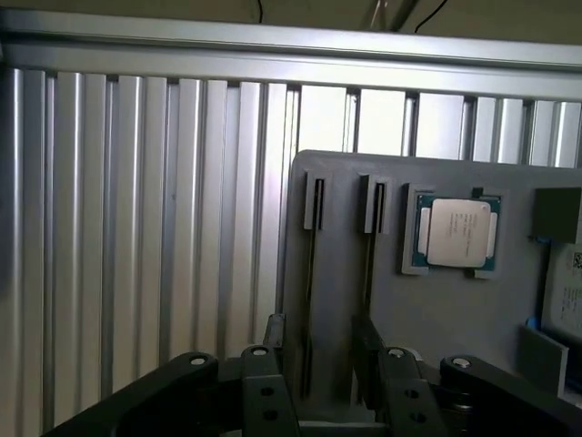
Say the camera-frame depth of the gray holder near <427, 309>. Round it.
About 0.24 meters.

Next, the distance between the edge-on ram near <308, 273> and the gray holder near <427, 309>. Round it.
They're about 0.08 meters apart.

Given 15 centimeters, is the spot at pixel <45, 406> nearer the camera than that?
No

